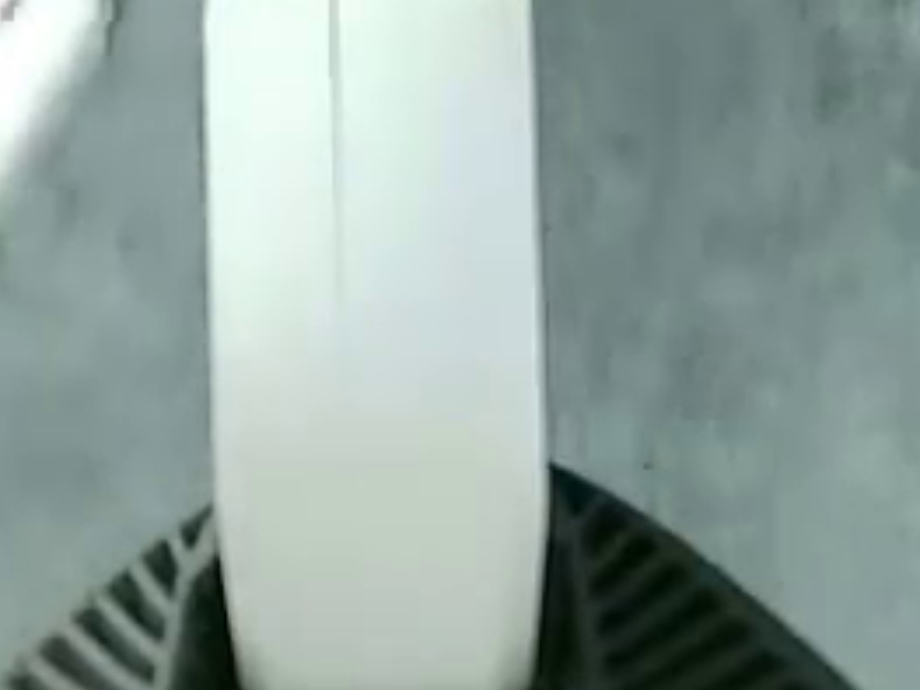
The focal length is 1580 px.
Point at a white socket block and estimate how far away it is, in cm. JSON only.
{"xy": [376, 281], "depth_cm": 9.9}
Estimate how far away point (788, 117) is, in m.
0.19
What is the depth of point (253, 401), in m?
0.10
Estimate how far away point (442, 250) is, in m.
0.10
